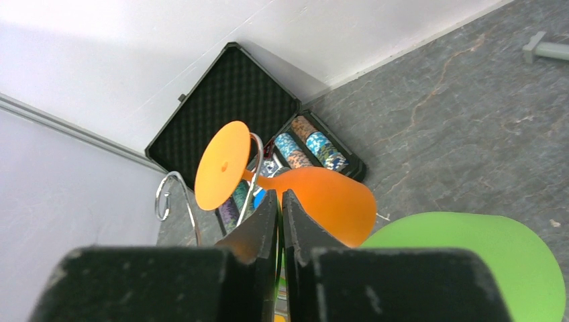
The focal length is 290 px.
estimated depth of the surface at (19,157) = 781 mm
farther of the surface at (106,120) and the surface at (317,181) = the surface at (106,120)
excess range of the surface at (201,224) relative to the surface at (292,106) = 163 mm
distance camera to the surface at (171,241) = 871 mm
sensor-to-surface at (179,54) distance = 655 mm
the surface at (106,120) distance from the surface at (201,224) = 432 mm
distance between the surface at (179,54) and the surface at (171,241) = 540 mm
